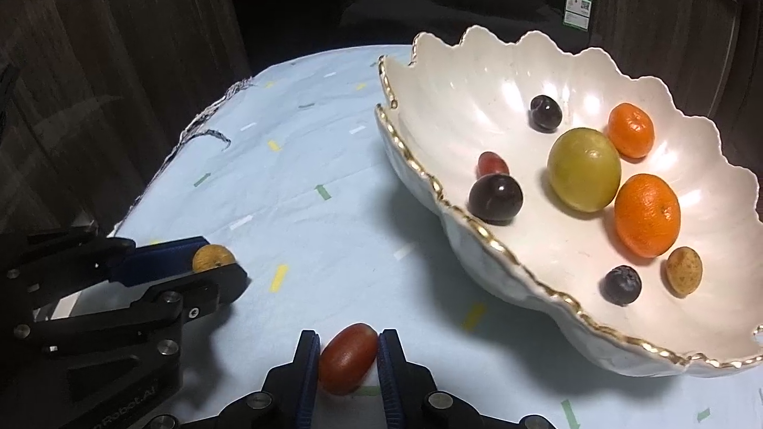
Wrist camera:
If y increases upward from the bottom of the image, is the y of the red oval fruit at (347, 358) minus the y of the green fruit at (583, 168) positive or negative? negative
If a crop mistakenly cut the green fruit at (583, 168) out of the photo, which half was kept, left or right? left
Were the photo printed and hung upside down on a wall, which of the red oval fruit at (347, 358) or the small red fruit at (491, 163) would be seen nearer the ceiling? the red oval fruit
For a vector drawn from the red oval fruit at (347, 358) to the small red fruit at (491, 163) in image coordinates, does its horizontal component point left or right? right
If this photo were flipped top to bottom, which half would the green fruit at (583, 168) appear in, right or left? right
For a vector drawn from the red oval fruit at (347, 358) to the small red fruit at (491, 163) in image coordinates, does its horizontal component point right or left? right
